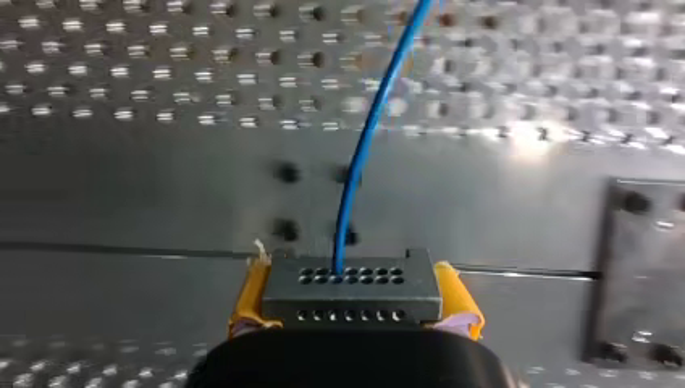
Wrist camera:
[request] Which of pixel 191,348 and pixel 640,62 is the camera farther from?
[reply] Pixel 191,348 is more distant.
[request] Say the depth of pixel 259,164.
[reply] Roughly 24.0 cm from the viewpoint.
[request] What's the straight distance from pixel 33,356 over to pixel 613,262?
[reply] approx 31.1 cm
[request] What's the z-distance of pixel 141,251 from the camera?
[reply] The camera is 25.1 cm from pixel 141,251.
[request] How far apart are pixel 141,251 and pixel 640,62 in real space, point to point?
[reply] About 25.9 cm.
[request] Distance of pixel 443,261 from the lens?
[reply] 25.0 cm from the camera.
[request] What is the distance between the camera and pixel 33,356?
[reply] I'd estimate 26.7 cm.
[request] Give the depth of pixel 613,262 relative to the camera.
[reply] Close to 24.5 cm.
